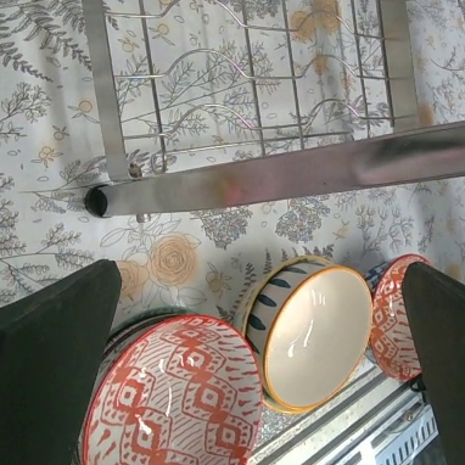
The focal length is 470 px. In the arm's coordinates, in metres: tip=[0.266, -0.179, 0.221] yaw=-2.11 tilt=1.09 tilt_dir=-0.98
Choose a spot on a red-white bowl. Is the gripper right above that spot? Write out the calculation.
Red-white bowl: at (172, 426)
Going straight down, the gripper lands at: (63, 249)
Error right in the image ≈ 0.057 m
Error up in the image ≈ -0.116 m
Image right, in the arm's axes = (cos(yaw), sin(yaw)) = (cos(-2.11), sin(-2.11)) = (-0.513, -0.858)
Image up, in the arm's axes = (-sin(yaw), cos(yaw)) = (0.858, -0.513)
Move = error right · image right + error up · image up = 0.057 · (-0.513, -0.858) + (-0.116) · (0.858, -0.513) = (-0.129, 0.011) m
Target = tip + move = (0.266, -0.179) + (-0.129, 0.011) = (0.137, -0.168) m
Length of the move = √((-0.129)² + 0.011²) = 0.129 m
Lined up (within 0.02 m)? 0.129 ≥ 0.02, so no
